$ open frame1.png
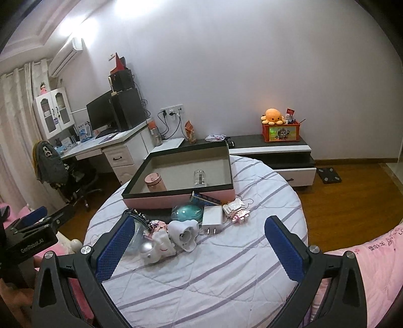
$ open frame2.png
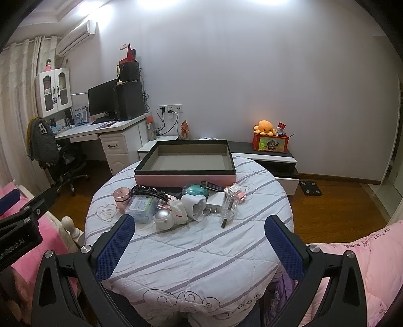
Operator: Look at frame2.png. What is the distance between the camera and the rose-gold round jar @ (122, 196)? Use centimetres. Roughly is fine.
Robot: 34 centimeters.
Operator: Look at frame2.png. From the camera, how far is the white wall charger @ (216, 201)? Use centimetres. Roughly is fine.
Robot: 36 centimeters.
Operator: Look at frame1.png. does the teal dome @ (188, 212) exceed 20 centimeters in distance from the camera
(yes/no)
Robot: Yes.
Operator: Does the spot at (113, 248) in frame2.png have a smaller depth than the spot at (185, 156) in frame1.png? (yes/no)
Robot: Yes.
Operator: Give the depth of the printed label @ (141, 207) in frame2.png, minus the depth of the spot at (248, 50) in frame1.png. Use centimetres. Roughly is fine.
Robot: -68 centimeters.
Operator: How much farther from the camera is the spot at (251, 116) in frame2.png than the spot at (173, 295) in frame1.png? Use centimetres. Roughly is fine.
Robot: 124 centimeters.
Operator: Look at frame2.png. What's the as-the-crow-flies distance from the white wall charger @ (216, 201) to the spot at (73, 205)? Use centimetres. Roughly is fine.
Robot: 183 centimeters.
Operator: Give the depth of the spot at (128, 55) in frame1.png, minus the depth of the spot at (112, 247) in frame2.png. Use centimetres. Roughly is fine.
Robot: 111 centimeters.
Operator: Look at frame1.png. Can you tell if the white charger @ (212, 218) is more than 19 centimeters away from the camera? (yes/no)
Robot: Yes.
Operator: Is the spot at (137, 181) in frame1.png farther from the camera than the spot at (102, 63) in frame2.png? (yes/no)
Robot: No.
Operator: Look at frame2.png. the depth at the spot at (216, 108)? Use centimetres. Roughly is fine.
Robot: 146 centimeters.
